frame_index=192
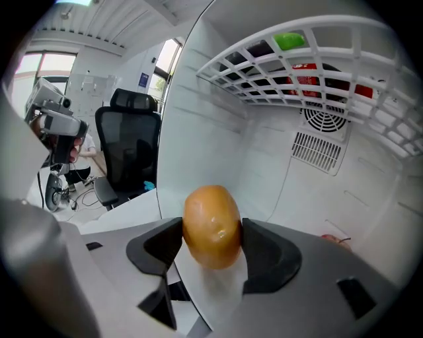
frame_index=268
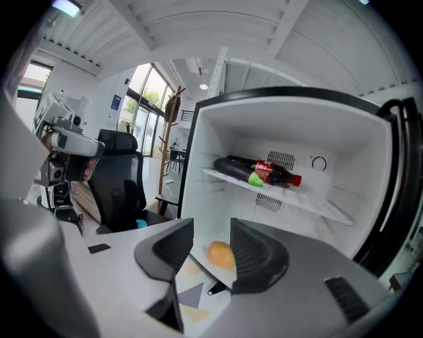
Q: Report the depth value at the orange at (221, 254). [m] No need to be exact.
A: 0.22
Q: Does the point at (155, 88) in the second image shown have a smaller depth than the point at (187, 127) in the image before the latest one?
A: no
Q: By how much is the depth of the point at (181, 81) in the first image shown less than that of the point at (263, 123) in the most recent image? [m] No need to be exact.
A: 0.08
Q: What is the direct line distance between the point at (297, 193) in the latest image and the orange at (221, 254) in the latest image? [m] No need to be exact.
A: 0.26
